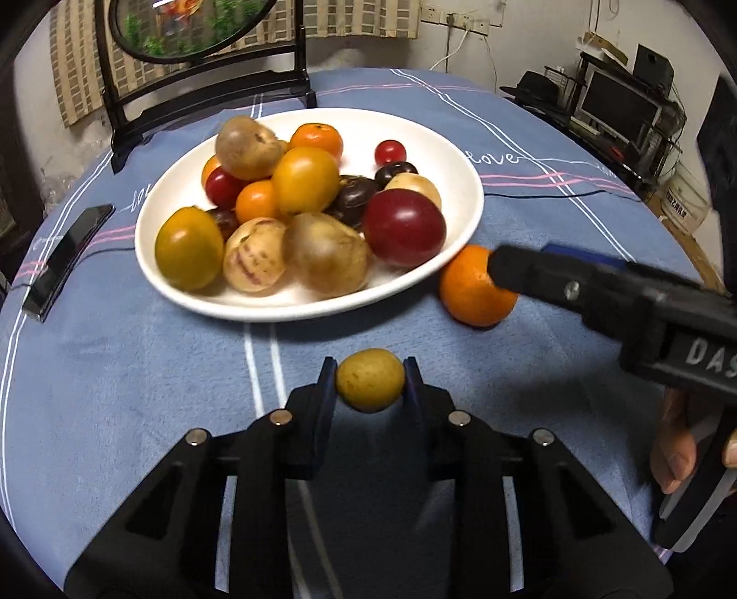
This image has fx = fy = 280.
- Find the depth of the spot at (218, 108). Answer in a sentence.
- Looking through the camera, the spot at (218, 108) is about 15.1 inches away.
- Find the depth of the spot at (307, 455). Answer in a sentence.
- Looking through the camera, the spot at (307, 455) is about 2.5 inches away.
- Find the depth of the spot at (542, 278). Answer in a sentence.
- Looking through the camera, the spot at (542, 278) is about 3.2 inches away.
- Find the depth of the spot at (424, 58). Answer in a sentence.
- Looking through the camera, the spot at (424, 58) is about 34.0 inches away.
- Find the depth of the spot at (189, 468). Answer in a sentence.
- Looking through the camera, the spot at (189, 468) is about 2.0 inches away.
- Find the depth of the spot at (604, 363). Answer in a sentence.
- Looking through the camera, the spot at (604, 363) is about 5.1 inches away.
